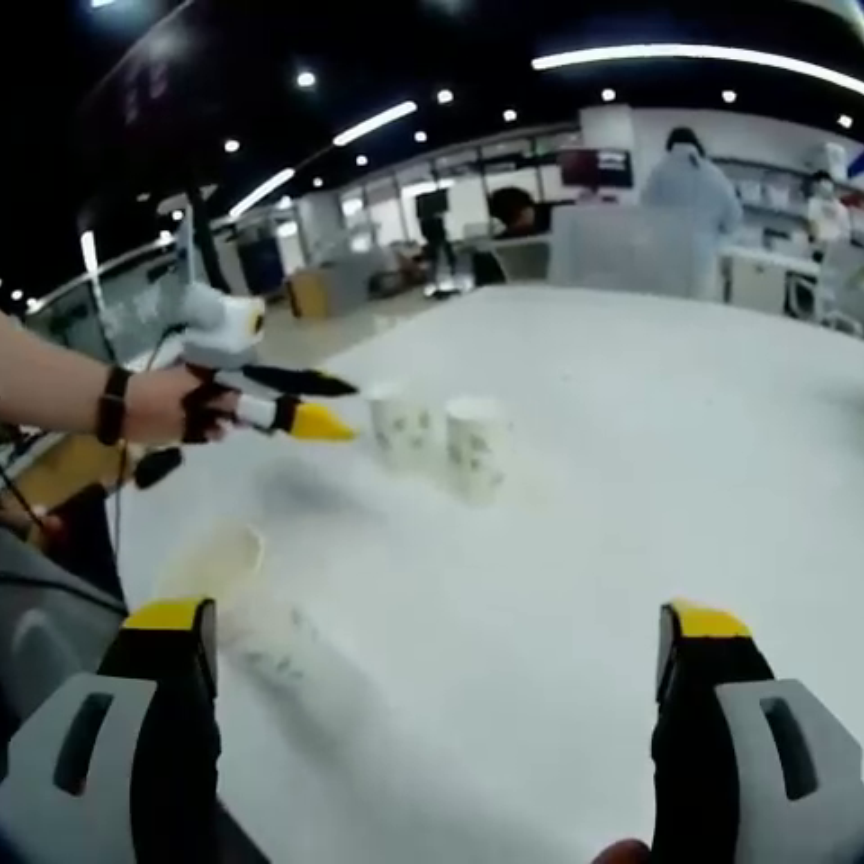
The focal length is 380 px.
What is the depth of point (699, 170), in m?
1.341
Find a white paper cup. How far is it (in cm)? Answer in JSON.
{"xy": [476, 422], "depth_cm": 29.9}
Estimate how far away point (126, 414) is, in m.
0.244
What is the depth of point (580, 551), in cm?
26.5
